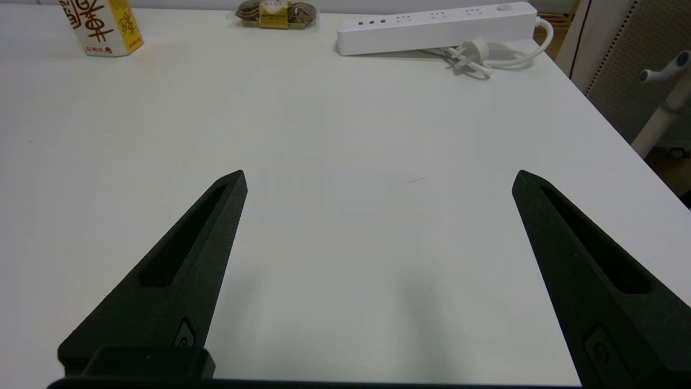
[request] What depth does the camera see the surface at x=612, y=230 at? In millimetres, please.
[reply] 233 mm
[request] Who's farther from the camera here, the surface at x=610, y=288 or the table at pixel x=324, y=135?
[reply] the table at pixel x=324, y=135
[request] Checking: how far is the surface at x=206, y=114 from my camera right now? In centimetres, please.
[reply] 33.4 cm
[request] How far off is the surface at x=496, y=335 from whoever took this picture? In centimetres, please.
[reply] 18.0 cm
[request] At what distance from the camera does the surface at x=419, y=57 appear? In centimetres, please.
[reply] 43.5 cm
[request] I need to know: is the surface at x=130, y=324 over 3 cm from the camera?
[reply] yes
